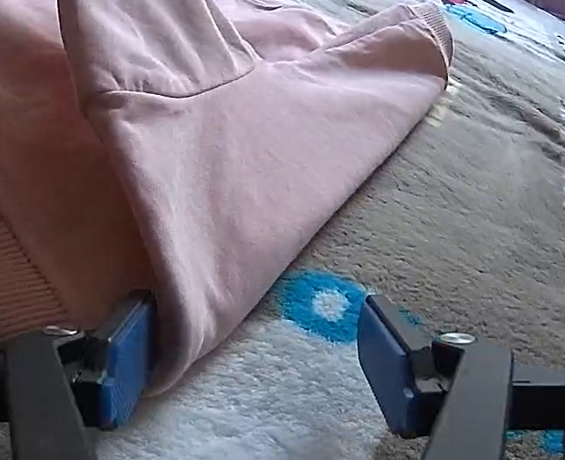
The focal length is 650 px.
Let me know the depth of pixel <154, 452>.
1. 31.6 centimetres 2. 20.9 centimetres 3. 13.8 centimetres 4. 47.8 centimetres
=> 3.
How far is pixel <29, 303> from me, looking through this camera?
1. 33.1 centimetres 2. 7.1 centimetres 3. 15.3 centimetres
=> 3.
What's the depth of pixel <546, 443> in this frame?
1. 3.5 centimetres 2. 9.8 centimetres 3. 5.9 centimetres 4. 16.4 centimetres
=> 4.
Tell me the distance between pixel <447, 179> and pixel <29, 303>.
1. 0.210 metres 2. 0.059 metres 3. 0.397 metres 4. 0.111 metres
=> 1.
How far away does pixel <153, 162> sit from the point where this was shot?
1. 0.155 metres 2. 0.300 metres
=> 1.
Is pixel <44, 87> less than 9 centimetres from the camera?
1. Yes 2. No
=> 2.
